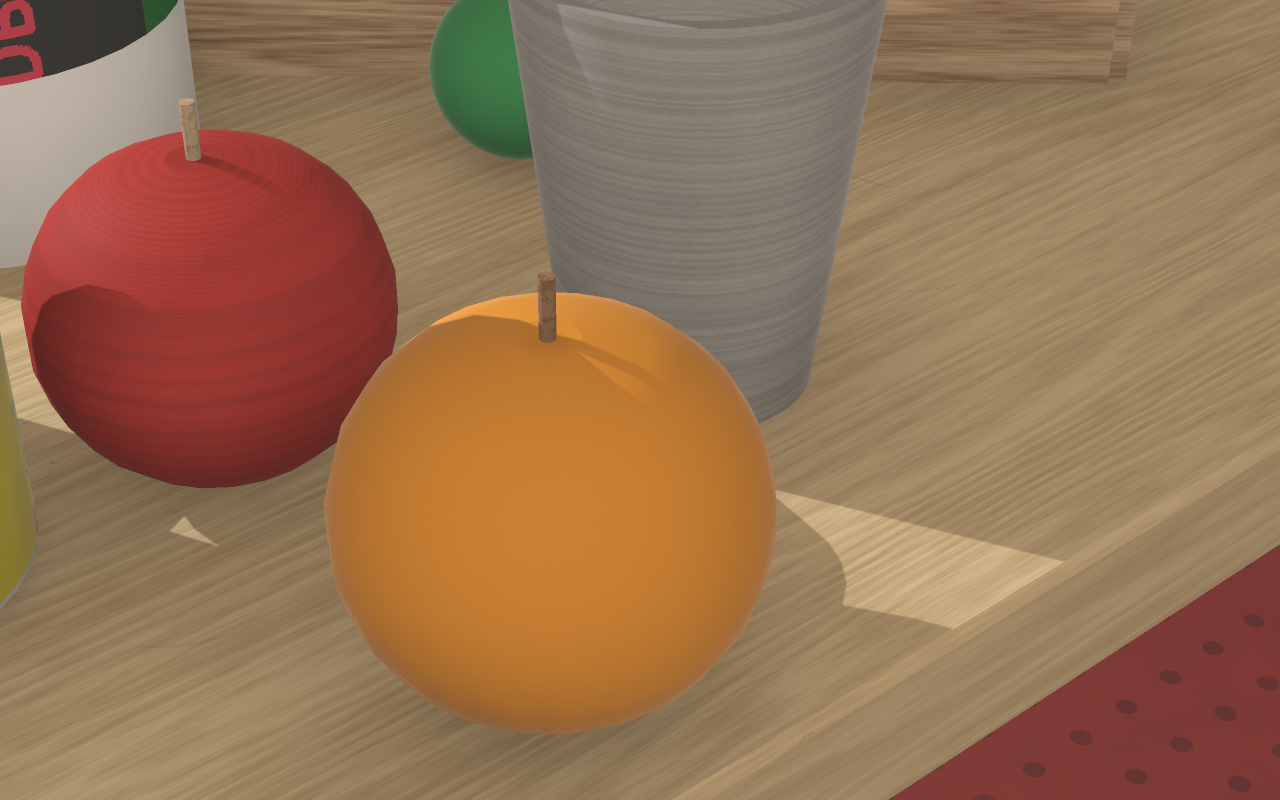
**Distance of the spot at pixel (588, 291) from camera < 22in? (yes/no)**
Yes

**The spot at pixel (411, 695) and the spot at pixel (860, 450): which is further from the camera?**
Between the spot at pixel (411, 695) and the spot at pixel (860, 450), the more distant from the lens is the spot at pixel (860, 450).

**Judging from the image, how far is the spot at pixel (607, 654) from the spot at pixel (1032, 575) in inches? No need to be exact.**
The spot at pixel (607, 654) and the spot at pixel (1032, 575) sit about 4in from each other.

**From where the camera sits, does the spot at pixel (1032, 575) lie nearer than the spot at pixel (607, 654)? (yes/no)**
No

